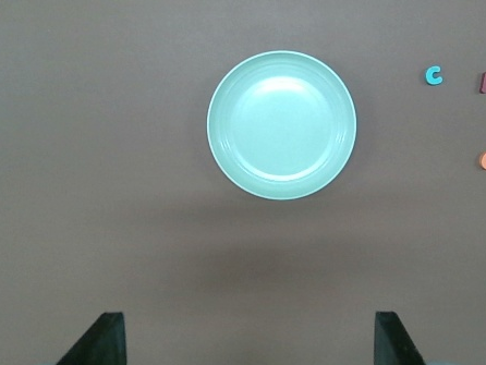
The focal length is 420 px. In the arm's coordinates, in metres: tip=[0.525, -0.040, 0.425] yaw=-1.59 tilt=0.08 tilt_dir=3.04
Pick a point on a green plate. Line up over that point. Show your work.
Green plate: pixel (281, 124)
Spot straight below the gripper: (272, 154)
Error right in the picture ≈ 0.013 m
Error up in the picture ≈ 0.040 m
Picture right, in the arm's axes = (cos(yaw), sin(yaw)) = (cos(-1.59), sin(-1.59)) = (-0.019, -1.000)
Picture up, in the arm's axes = (-sin(yaw), cos(yaw)) = (1.000, -0.019)
Move = error right * picture right + error up * picture up = 0.013 * (-0.019, -1.000) + 0.040 * (1.000, -0.019) = (0.040, -0.014) m
Target = tip + move = (0.525, -0.040) + (0.040, -0.014) = (0.565, -0.054) m
Length of the move = sqrt(0.040^2 + (-0.014)^2) = 0.042 m
Lined up before moving (within 0.02 m)? 0.042 >= 0.02, so no
